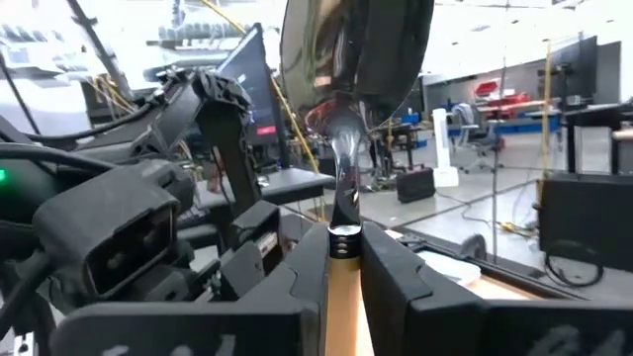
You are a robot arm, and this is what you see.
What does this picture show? A black robotic gripper holds a shiny metal utensil with a wooden handle in a cluttered workshop or lab.
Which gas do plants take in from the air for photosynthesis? Plants take in carbon dioxide for photosynthesis.
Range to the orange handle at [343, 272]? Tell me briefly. The camera sees the orange handle at [343, 272] at a depth of 0.1m.
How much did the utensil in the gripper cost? The photo can't tell.
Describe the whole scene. In the foreground, black gripper jaws close around an upright utensil with a shiny metal head and a light wooden handle. Black robotic equipment and cables fill the left side. Behind them is a bright indoor workspace with a grey floor, a monitor, chairs, tables and scattered equipment.
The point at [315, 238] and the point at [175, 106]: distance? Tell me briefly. Taking depth into account, the point at [315, 238] and the point at [175, 106] are 0.3m apart.
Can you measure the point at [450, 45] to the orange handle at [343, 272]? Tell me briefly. Between the point at [450, 45] and the orange handle at [343, 272], the distance is 6.0m.
